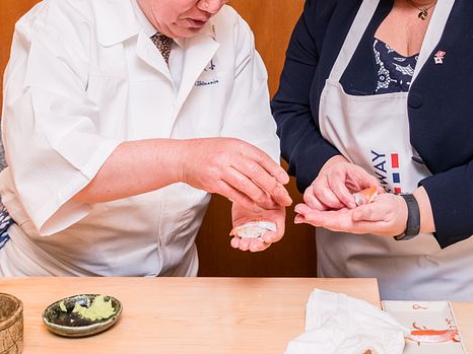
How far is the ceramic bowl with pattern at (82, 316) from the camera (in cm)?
148.0
